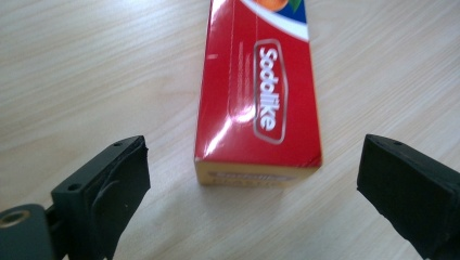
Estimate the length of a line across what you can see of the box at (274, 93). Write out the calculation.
True size ≈ 5.6 cm
Endpoints: (201, 93), (314, 93)
Size in pixels = 314 - 201 = 113 px
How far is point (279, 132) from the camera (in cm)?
10.7
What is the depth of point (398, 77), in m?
0.18
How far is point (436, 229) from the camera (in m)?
0.06
